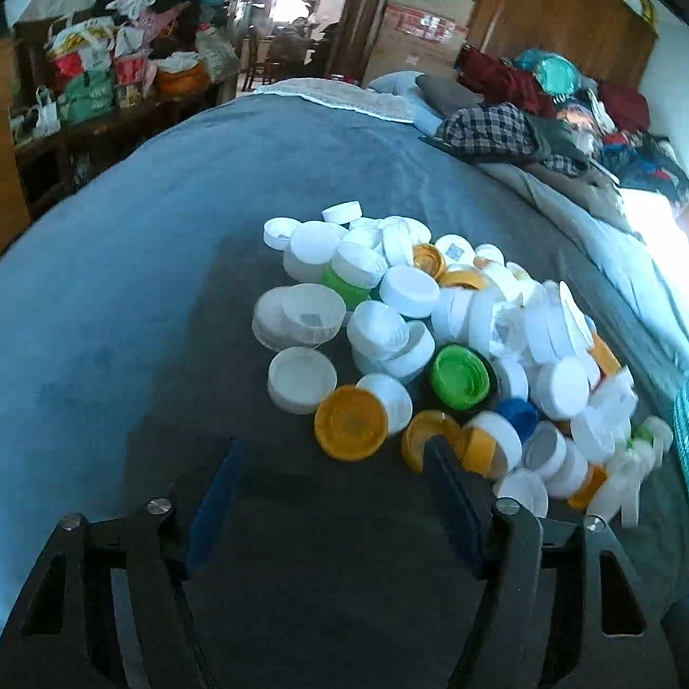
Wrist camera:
would the yellow cap located at 351,422 be more than 0.01 metres across
Answer: Yes
Looking at this photo, what's the depth of the grey blanket located at 104,357, in metres?
Answer: About 0.130 metres
Quick one: depth of the yellow cap located at 351,422, in metres?
Answer: About 0.128 metres
